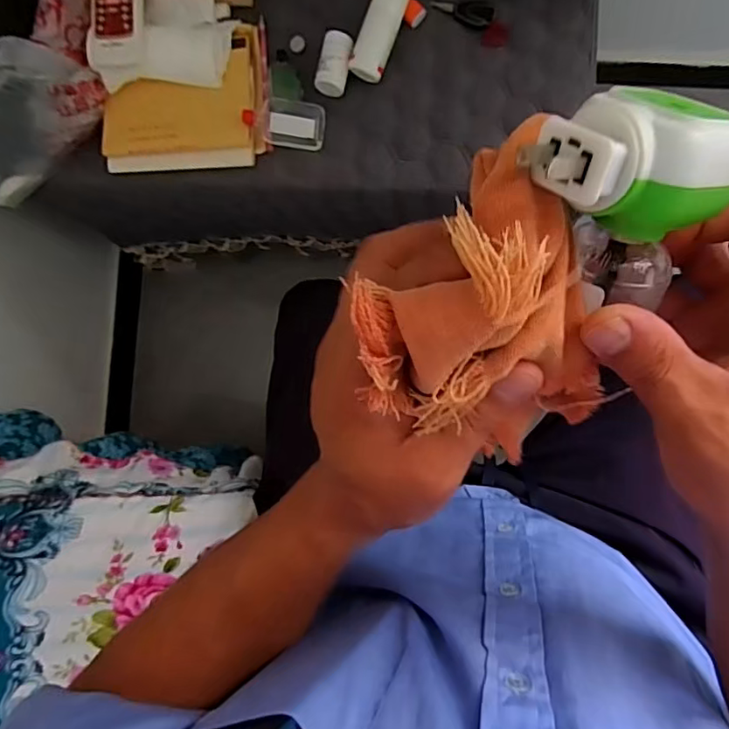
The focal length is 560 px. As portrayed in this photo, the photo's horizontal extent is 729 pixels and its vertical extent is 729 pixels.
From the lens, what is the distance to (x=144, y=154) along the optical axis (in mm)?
685

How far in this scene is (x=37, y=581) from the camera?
0.681 m

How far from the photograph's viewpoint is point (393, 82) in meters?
0.658

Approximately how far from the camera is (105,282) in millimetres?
1181

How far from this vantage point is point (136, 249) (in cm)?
99.5

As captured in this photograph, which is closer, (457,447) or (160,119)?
(457,447)

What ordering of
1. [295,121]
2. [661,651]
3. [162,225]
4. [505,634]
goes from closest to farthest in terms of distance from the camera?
[505,634] < [661,651] < [295,121] < [162,225]

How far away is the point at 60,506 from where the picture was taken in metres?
0.672

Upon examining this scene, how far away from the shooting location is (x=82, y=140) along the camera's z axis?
0.697 metres

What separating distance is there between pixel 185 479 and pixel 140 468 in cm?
5.9

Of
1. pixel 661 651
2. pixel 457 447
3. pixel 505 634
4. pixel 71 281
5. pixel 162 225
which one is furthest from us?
pixel 71 281

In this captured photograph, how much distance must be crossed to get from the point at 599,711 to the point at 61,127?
2.521ft

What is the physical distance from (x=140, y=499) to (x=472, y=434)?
1.849 ft

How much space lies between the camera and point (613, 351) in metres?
0.197

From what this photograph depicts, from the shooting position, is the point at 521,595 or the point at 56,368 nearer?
the point at 521,595

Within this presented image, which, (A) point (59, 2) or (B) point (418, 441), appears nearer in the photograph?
(B) point (418, 441)

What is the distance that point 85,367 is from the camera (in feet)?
3.864

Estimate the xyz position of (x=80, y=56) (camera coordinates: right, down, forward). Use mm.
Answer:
(-317, -350, 680)

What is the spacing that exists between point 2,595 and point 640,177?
2.562 feet

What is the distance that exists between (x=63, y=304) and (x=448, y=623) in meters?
1.063

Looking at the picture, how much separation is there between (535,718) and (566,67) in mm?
641

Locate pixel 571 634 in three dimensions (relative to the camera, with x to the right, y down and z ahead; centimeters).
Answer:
(11.1, 14.4, 28.3)

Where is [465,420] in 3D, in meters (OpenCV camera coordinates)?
(0.041, 0.022, 0.217)
